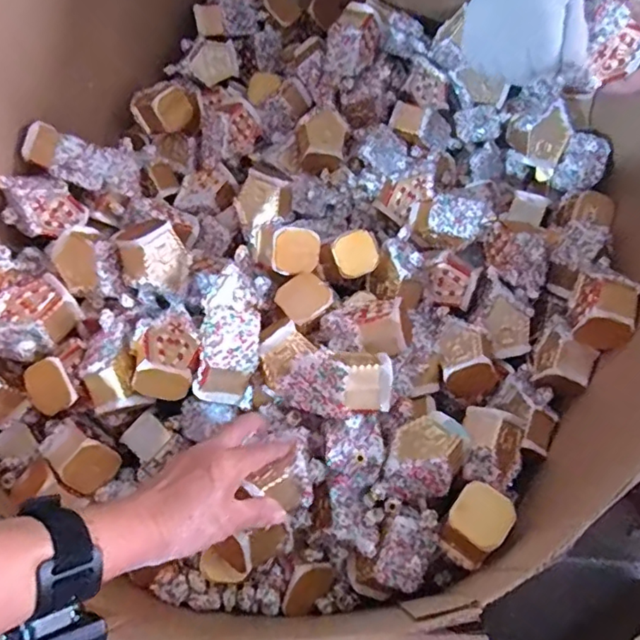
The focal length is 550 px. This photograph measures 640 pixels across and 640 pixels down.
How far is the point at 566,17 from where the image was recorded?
470 mm

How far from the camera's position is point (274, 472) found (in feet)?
1.48

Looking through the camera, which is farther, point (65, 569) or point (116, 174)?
point (116, 174)

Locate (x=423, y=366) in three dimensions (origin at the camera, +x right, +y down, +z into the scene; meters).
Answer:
(0.103, 0.046, 0.544)

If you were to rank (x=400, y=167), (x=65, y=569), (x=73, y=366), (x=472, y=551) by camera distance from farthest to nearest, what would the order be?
1. (x=400, y=167)
2. (x=73, y=366)
3. (x=472, y=551)
4. (x=65, y=569)

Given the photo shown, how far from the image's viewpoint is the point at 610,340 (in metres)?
0.58

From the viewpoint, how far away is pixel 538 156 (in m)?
0.73

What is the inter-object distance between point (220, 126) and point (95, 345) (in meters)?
0.33

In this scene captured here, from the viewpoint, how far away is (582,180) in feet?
2.31

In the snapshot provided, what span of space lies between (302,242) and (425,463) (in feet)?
0.81

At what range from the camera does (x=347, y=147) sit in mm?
764

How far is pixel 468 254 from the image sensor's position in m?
0.70

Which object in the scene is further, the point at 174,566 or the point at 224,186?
the point at 224,186

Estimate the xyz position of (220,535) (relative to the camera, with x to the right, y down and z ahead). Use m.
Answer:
(-0.070, 0.152, 0.386)

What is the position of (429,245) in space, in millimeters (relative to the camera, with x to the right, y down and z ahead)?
(138, -94, 689)

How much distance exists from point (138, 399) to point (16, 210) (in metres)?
0.25

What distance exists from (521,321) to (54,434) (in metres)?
0.51

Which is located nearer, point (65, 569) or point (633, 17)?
point (65, 569)

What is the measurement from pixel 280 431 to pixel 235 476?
3.87 inches

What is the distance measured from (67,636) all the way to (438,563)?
0.33 m

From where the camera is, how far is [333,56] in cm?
73.5

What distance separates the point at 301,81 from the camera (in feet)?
2.54

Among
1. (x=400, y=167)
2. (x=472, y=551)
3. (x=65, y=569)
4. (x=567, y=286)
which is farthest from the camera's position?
(x=400, y=167)
